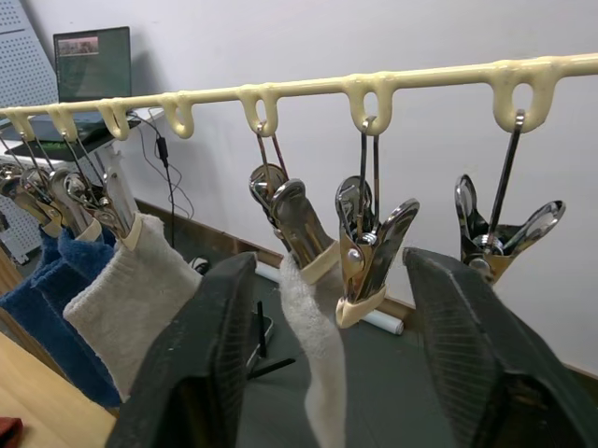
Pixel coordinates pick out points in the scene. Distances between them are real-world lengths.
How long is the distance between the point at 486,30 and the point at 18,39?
1506 millimetres

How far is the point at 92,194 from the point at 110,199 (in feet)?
0.04

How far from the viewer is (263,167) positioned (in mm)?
217

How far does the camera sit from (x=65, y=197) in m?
0.19

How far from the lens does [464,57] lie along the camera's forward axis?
63.5 centimetres

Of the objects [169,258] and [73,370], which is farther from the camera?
[73,370]

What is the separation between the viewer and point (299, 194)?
212 millimetres

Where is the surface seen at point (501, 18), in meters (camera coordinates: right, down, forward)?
(0.325, -0.326, 0.579)

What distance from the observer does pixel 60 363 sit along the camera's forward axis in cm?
26.8

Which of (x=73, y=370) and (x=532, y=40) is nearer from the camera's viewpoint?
(x=73, y=370)

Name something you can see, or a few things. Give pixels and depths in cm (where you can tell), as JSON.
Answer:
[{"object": "clipped grey sock", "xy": [314, 344]}, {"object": "empty clip", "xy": [370, 252], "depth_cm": 17.1}]

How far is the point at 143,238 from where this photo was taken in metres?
0.20

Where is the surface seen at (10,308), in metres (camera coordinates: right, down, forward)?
(-0.195, 0.059, 0.243)

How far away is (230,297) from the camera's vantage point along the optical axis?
0.249 ft

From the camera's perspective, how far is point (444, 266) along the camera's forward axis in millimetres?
85

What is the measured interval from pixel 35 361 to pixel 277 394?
0.68 m

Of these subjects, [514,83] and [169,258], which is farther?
[169,258]

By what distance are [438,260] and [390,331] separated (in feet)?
3.29
